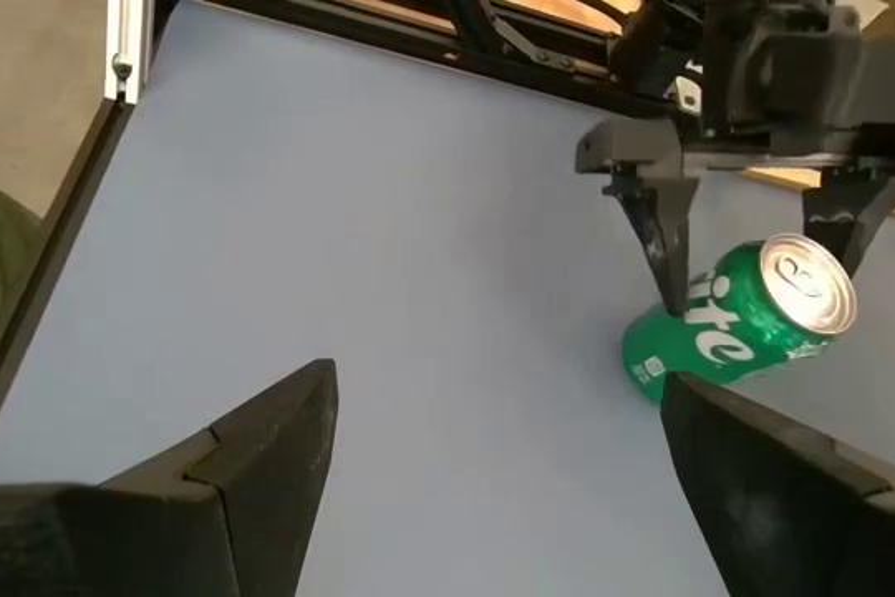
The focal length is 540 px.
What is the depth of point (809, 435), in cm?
7.7
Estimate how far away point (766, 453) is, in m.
0.076
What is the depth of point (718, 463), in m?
0.087
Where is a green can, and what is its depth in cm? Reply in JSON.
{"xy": [773, 300], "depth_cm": 25.0}
